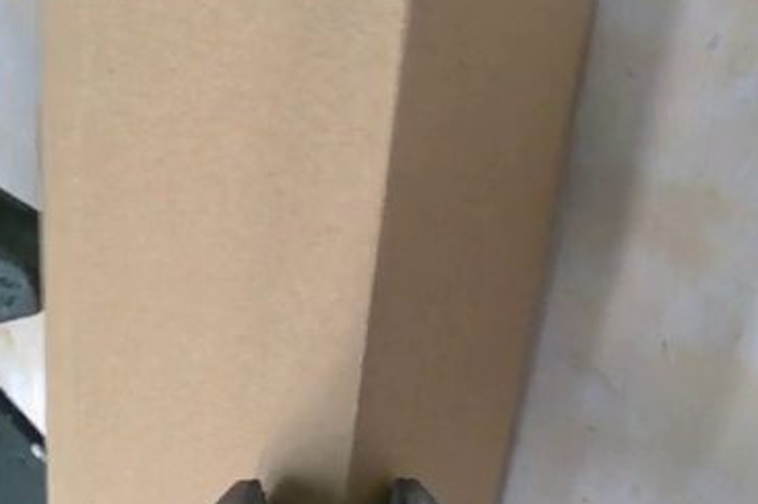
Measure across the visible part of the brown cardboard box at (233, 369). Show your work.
Physical size ≈ 10.0 cm
Edge pixels: (48, 374), (527, 362)
Size in pixels = √((527 − 48)² + (374 − 362)²) = 479 px
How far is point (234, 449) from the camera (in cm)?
15.7
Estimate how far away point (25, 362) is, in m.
0.329
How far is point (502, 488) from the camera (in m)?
0.186
